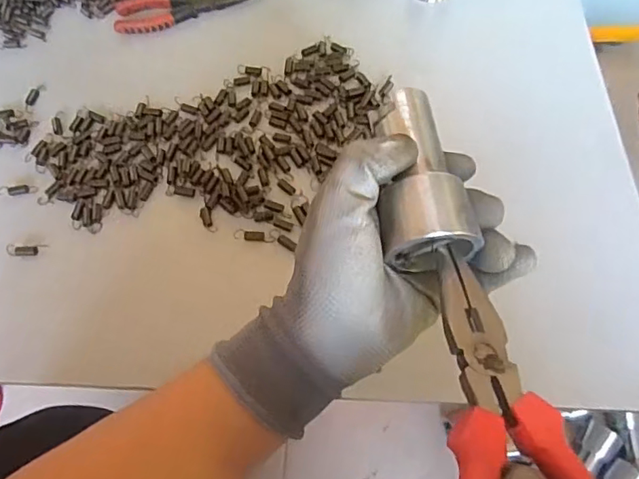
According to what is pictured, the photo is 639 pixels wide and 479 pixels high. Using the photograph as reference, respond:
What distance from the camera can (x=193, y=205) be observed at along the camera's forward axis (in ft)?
1.54

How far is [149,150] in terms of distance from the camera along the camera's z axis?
1.629 feet

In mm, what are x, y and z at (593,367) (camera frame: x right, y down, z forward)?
(210, 99, 429)

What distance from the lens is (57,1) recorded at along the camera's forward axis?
1.923ft

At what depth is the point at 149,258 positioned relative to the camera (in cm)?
44.9

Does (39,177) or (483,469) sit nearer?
(483,469)

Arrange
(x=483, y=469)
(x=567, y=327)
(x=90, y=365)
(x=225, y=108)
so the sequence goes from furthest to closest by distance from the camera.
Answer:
1. (x=225, y=108)
2. (x=567, y=327)
3. (x=90, y=365)
4. (x=483, y=469)

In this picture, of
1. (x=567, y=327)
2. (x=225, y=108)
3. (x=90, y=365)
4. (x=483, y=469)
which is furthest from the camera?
(x=225, y=108)

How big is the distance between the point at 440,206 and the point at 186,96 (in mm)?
344

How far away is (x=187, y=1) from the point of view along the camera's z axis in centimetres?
57.7

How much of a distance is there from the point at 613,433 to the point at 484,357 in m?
0.66

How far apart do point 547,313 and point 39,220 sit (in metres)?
0.45

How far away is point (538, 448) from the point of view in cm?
21.9

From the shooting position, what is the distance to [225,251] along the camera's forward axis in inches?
17.61

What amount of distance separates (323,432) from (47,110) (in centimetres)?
55.7

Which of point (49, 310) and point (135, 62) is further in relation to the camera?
point (135, 62)

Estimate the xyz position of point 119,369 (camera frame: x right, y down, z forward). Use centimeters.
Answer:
(-15.2, 9.8, 40.1)

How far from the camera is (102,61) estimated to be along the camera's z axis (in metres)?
0.55

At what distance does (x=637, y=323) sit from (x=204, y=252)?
0.35 metres

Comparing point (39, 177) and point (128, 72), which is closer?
point (39, 177)

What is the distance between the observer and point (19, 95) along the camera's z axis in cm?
53.3

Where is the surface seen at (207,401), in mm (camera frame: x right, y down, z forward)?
(-53, 76, 251)

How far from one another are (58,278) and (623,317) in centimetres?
46.0
